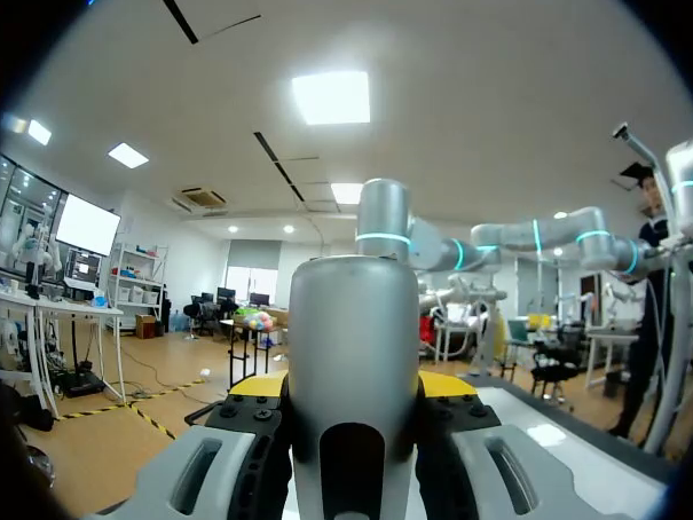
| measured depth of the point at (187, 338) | 382 cm. |
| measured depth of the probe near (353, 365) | 7 cm. |
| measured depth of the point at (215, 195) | 362 cm. |
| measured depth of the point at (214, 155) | 249 cm. |
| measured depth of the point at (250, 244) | 550 cm. |
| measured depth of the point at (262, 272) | 529 cm. |
